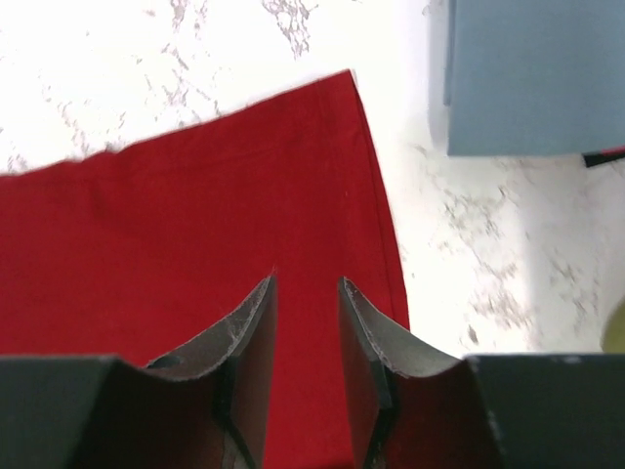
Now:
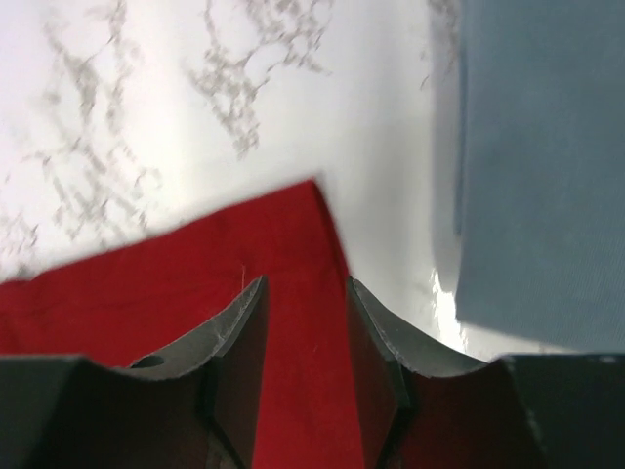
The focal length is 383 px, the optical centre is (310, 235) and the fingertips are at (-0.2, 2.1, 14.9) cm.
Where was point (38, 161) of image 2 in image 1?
[132, 62]
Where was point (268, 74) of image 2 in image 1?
[317, 2]
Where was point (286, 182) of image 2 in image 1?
[329, 74]
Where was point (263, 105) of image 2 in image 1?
[313, 23]
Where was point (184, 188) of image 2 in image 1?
[250, 80]
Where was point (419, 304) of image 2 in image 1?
[419, 160]
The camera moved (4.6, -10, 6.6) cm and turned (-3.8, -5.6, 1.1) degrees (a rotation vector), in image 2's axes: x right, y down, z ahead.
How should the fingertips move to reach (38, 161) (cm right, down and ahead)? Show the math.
Same point in image 1: (132, 62)
Lens distortion: small
Without the rotation = (132, 62) rotated by (3.8, 5.6, -1.1) degrees = (167, 41)
Parallax in x = 167 − 38 = 129 px
Pixels from centre = 167 − 310 = -143 px
Depth = (focal length × move right − pixels from centre × move ahead) ÷ parallax = (383 × 4.6 − (-143) × 6.6) ÷ 129 = (1761.8 − (-943.8)) ÷ 129 = 2705.6 ÷ 129 = 21.0 cm
Right of the camera ≈ -15.2 cm
Down from the camera ≈ -4.1 cm
Offset = (right, down, depth) − fingertips = (-15.2, -4.1, 21.0) − (-0.2, 2.1, 14.9) = (-15.0, -6.2, 6.1) cm
Would the fingertips close on that exact spot? no
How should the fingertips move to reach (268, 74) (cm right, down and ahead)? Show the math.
Same point in image 1: (317, 2)
Lens distortion: small
Without the rotation = (317, 2) rotated by (3.8, 5.6, -1.1) degrees = (351, -36)
Parallax in y = -36 − 74 = -110 px
Pixels from centre = -36 − 235 = -271 px
Depth = (focal length × move down − pixels from centre × move ahead) ÷ parallax = (383 × (-10) − (-271) × 6.6) ÷ (-110) = (-3830 − (-1788.6)) ÷ (-110) = -2041.4 ÷ (-110) = 18.6 cm
Right of the camera = (x − centre x) × depth ÷ focal length = (268 − 310) × 18.6 ÷ 383 = -2.0 cm
Down from the camera = (y − centre y) × depth ÷ focal length = (74 − 235) × 18.6 ÷ 383 = -7.8 cm
Offset = (right, down, depth) − fingertips = (-2.0, -7.8, 18.6) − (-0.2, 2.1, 14.9) = (-1.8, -9.9, 3.7) cm
Would the fingertips close on that exact spot? no
